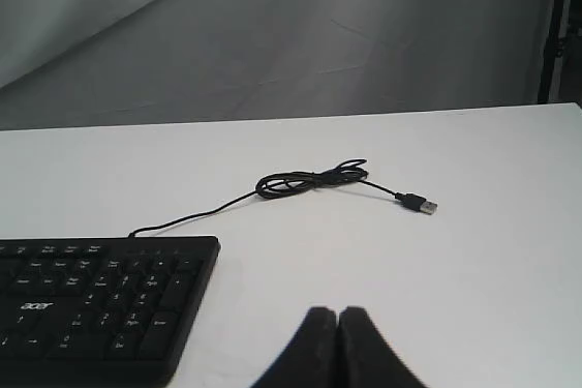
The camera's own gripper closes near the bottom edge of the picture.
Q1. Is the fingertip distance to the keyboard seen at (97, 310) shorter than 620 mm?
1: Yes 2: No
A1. 1

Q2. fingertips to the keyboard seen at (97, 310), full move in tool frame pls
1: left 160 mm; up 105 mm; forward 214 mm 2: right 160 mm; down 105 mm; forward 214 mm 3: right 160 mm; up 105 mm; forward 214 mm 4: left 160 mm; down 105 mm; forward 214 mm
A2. 4

